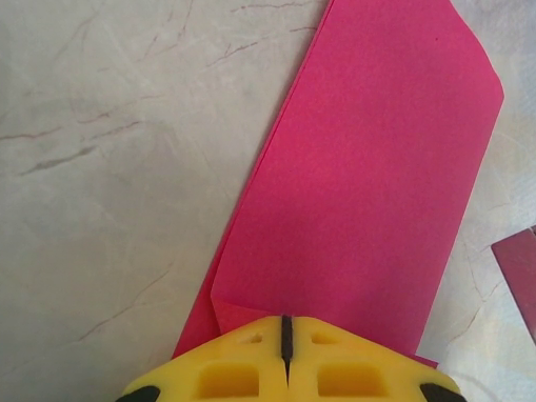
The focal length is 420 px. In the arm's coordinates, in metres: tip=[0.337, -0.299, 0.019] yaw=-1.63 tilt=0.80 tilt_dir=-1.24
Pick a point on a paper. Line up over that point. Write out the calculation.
Paper: at (339, 236)
Spot straight below the gripper: (278, 336)
Gap right in the image ~ 0.019 m
Gap up in the image ~ 0.020 m
Image right, in the arm's axes = (cos(yaw), sin(yaw)) = (cos(-1.63), sin(-1.63)) = (-0.059, -0.998)
Image up, in the arm's axes = (-sin(yaw), cos(yaw)) = (0.998, -0.059)
Move = gap right * image right + gap up * image up = 0.019 * (-0.059, -0.998) + 0.020 * (0.998, -0.059) = (0.019, -0.020) m
Goal = tip + move = (0.337, -0.299) + (0.019, -0.020) = (0.356, -0.319) m
Length of the move = sqrt(0.019**2 + (-0.020)**2) = 0.028 m
Lined up before the move (within 0.02 m)? 0.028 >= 0.02, so no
